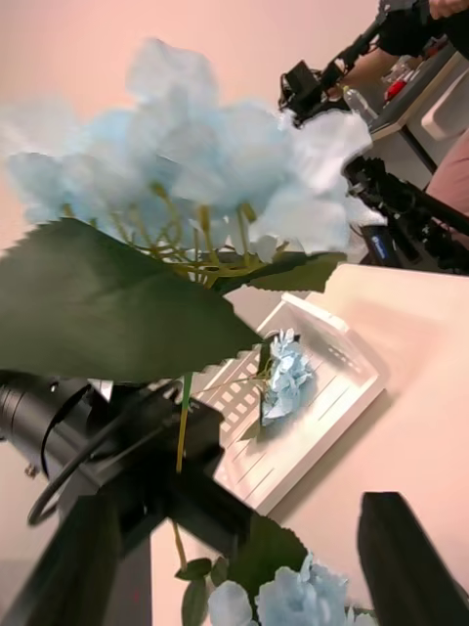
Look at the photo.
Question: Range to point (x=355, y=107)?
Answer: roughly 169.8 centimeters

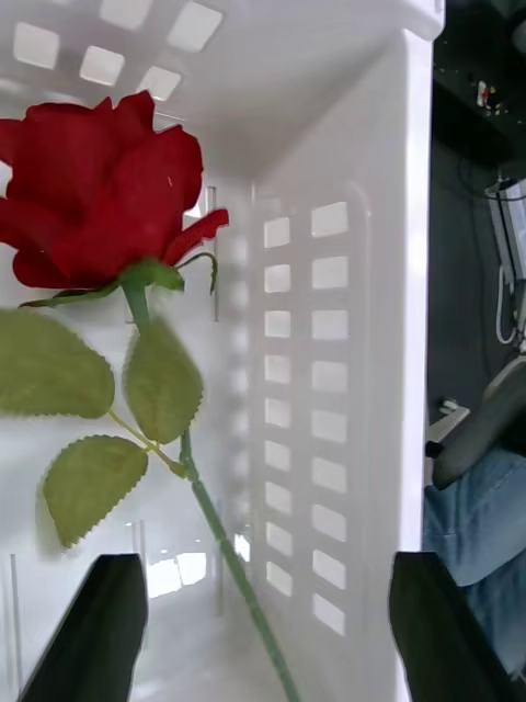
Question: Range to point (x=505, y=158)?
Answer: roughly 154.7 centimeters

